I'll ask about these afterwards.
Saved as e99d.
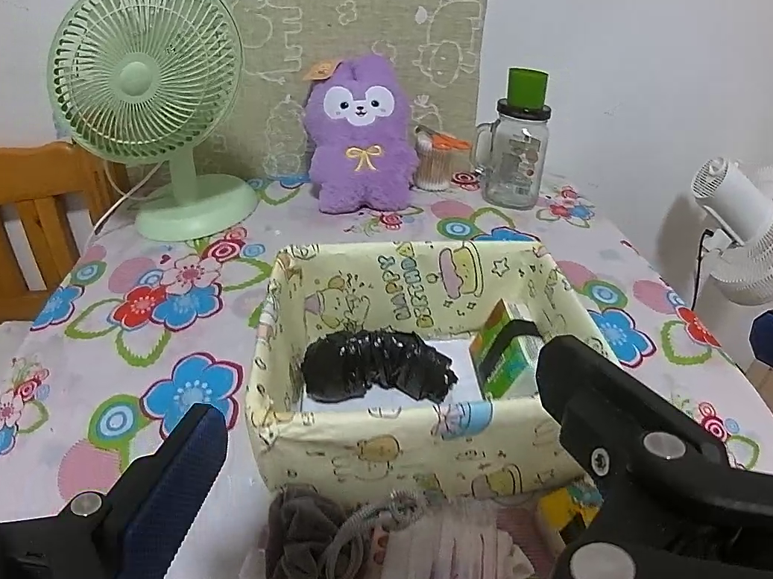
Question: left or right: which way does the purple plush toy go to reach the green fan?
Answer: left

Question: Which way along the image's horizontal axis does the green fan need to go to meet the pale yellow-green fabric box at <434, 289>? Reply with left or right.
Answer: right

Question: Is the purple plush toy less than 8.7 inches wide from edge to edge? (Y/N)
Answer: Y.

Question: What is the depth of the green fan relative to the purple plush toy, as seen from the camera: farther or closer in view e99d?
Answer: closer

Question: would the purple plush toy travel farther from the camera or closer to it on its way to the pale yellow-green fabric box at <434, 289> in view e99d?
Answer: closer

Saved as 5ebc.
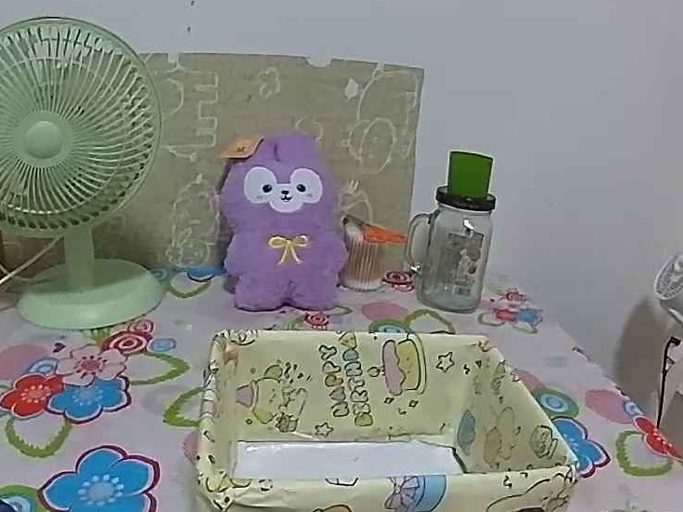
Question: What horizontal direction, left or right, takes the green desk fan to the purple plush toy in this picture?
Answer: right

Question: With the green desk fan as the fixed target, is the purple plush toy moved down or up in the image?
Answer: up

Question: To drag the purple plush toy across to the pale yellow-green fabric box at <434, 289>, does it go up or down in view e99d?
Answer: down

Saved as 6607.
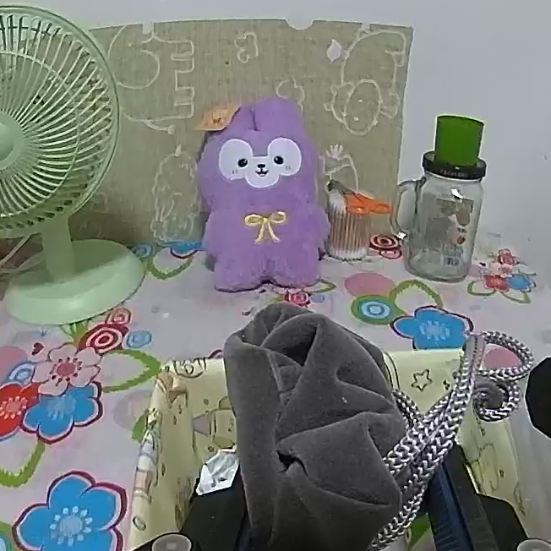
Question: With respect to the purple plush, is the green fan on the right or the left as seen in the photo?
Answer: left

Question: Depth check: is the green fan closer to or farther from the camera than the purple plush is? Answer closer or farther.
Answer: closer

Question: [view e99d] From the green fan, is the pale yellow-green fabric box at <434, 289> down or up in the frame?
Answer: down

